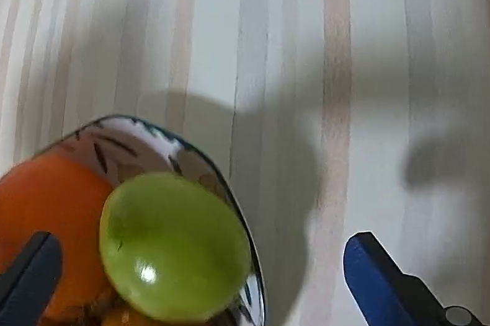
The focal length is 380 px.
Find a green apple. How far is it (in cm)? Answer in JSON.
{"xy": [174, 248], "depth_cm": 12.0}
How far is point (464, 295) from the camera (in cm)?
13.0
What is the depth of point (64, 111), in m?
0.246
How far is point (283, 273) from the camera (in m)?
0.171
